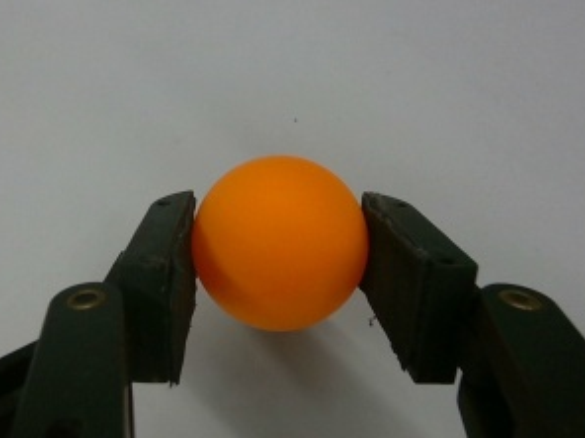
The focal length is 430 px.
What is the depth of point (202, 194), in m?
0.154
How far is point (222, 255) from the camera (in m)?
0.081
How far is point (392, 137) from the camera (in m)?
0.163
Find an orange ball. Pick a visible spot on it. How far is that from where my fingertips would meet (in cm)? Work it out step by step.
Where the fingertips would meet: at (276, 225), depth ≈ 11.2 cm
Orange ball: at (279, 241), depth ≈ 7.8 cm
Ahead = object depth − fingertip depth = 7.8 − 11.2 = -3.4 cm
Right of the fingertips ≈ -0.2 cm
Down from the fingertips ≈ 0.1 cm
Total distance = √(ahead² + right² + down²) = √((-3.4)² + (-0.2)² + 0.1²) = 3.4 cm
